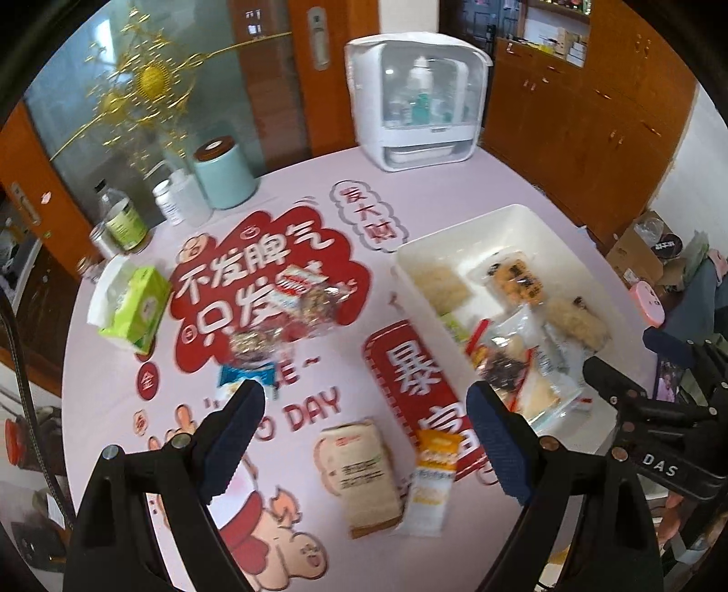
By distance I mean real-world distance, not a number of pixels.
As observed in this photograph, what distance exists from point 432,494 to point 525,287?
28.0 centimetres

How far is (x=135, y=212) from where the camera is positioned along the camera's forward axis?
430 millimetres

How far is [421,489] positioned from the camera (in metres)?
0.240

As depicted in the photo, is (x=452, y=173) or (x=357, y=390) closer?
(x=357, y=390)

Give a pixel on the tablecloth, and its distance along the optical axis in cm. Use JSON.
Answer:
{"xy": [455, 191], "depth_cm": 50.4}

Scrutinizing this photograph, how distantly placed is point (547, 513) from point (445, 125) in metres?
0.599

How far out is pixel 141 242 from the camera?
46.6cm

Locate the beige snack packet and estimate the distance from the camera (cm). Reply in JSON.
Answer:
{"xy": [360, 474], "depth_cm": 25.8}

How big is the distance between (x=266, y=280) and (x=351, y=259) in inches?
5.28

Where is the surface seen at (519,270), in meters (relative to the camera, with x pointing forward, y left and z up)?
(0.341, -0.218, 0.053)

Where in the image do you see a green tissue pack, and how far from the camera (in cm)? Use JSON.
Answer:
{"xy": [134, 305], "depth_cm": 32.1}

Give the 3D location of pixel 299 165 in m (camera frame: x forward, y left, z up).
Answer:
(0.581, 0.147, 0.335)

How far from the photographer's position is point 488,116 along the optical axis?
1.638 m

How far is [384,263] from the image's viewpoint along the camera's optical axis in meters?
0.415

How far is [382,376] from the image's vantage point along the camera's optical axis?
32.7cm

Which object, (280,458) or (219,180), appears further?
(219,180)

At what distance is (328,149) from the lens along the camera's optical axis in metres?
0.615

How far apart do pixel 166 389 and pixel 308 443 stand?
228mm

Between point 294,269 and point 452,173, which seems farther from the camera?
point 452,173

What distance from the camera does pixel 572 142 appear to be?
113.6 centimetres
